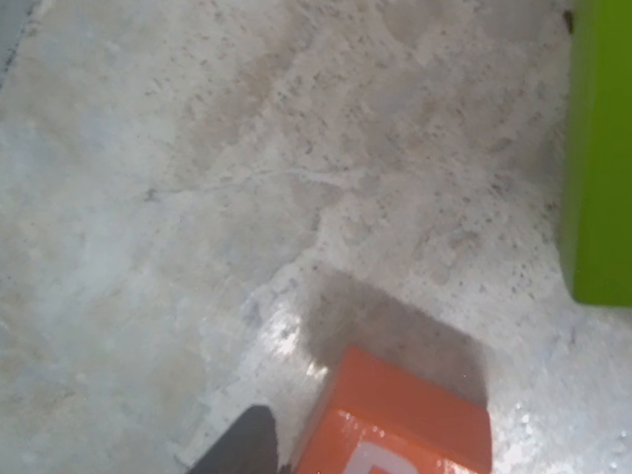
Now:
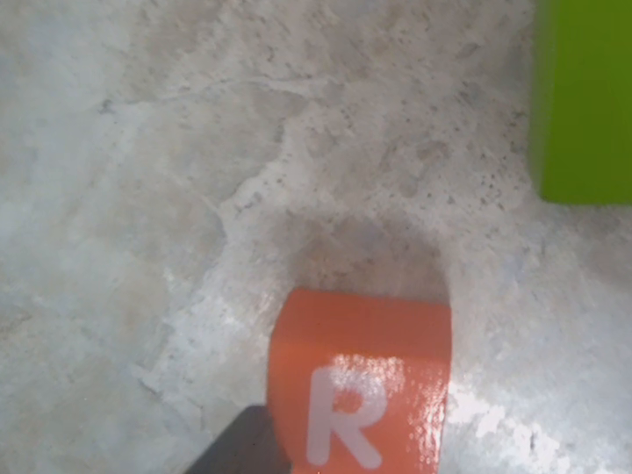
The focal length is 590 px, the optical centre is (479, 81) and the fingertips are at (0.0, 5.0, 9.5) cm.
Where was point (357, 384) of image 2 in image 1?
[389, 465]
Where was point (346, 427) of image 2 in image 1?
out of view
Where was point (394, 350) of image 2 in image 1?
[425, 436]
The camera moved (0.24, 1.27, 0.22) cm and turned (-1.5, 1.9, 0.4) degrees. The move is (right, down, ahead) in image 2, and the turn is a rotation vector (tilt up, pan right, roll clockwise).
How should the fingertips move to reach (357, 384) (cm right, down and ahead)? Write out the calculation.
Match in image 1: (389, 465)
Lens distortion: small, but non-square pixels can throw off triangulation
Depth: about 9.5 cm
Right of the camera: about -2.0 cm
Down from the camera: about 4.6 cm
From the fingertips = (right, down, depth) - fingertips = (-2.0, 4.6, 9.5) - (0.0, 5.0, 9.5) = (-2.0, -0.4, 0.0) cm
If I closed now, would that point be between the fingertips? yes
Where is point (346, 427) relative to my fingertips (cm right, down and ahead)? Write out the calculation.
Match in image 1: out of view, so can't triangulate
Depth: about 9.6 cm
Right of the camera: about -2.2 cm
Down from the camera: about 5.3 cm
From the fingertips = (right, down, depth) - fingertips = (-2.2, 5.3, 9.6) - (0.0, 5.0, 9.5) = (-2.2, 0.3, 0.1) cm
If I closed now, would that point be between the fingertips? maybe
